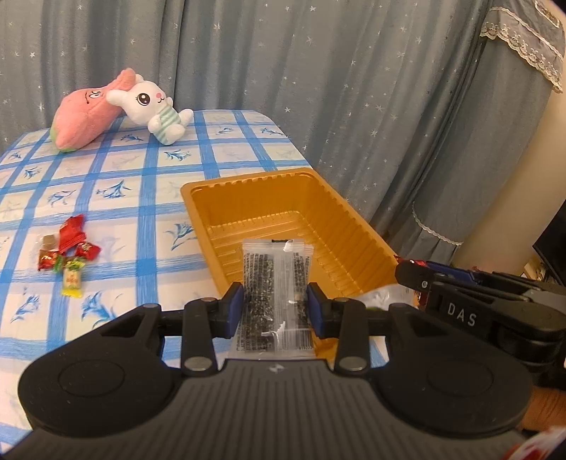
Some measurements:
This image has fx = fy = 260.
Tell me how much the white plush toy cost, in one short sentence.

I can't tell from the photo what the white plush toy cost.

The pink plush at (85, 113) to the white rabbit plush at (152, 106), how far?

~15.2 cm

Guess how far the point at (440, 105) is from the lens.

~95.9 cm

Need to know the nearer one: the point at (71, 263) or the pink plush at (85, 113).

The point at (71, 263)

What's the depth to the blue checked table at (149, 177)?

~42.4 cm

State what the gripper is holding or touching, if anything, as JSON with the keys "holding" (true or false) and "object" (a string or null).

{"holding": true, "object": "clear plastic packet with dark contents"}

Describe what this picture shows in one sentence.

A black gripper is at a table with a blue and white checked cloth, with a clear plastic packet between its jaws in front of an open yellow-orange box, while small wrapped items and two plush toys lie on the table and grey curtains hang behind.

